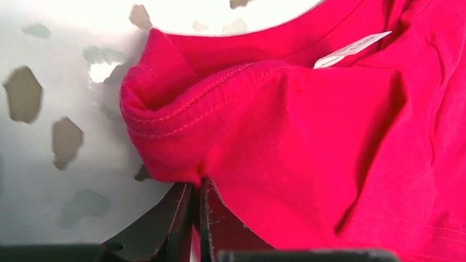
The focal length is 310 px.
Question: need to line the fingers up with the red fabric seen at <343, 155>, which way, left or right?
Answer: My answer: right.

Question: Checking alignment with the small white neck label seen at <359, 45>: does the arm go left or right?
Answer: The answer is right.

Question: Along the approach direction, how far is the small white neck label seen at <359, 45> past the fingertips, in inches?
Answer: Around 3 inches to go.

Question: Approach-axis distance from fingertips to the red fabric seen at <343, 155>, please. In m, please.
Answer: About 0.04 metres along the axis.

